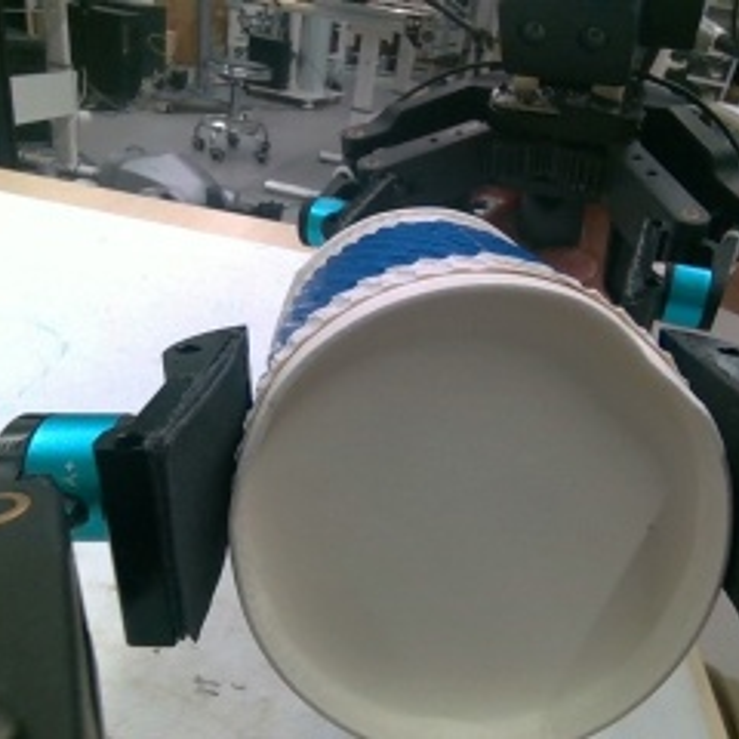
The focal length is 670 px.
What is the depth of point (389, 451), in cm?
8.1
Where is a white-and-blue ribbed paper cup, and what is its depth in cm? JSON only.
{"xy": [475, 494], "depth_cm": 8.1}
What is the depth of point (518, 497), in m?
0.08
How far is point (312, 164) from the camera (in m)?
3.40
